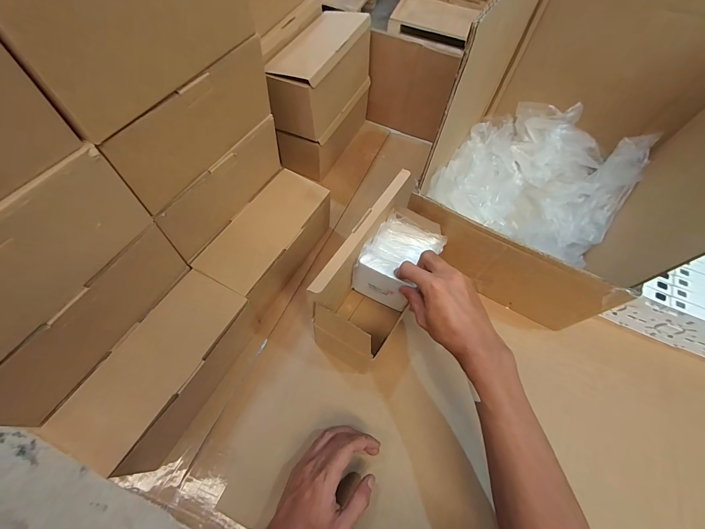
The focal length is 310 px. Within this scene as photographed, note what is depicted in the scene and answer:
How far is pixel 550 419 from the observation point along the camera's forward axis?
19.46 inches

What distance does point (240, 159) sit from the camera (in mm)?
401

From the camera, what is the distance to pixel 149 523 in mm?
990

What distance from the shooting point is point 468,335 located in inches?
12.79

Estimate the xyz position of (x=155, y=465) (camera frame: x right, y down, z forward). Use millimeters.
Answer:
(-239, 244, 371)

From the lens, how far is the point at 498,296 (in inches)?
20.04

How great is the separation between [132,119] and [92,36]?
0.061 m

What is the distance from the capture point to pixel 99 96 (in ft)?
0.742

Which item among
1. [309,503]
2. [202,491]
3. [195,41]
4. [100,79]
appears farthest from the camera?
[202,491]

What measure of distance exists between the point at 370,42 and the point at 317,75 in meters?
0.206

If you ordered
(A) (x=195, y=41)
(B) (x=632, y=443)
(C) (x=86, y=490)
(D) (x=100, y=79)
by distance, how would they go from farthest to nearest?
(C) (x=86, y=490), (B) (x=632, y=443), (A) (x=195, y=41), (D) (x=100, y=79)

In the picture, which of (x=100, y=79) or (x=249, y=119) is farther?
(x=249, y=119)

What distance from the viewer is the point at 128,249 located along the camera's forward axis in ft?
0.999

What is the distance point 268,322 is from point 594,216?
56.9 centimetres

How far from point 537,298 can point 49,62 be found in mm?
568

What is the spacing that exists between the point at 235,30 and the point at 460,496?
59.1 centimetres

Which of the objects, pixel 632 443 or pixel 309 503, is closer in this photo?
pixel 309 503

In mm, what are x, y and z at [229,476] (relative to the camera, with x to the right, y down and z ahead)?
(-153, 264, 382)

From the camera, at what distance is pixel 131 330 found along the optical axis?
361mm

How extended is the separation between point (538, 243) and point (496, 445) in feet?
1.203

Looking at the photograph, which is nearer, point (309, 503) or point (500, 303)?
point (309, 503)

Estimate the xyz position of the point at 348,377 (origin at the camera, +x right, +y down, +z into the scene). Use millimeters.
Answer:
(-6, 164, 443)

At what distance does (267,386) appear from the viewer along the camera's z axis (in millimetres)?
432
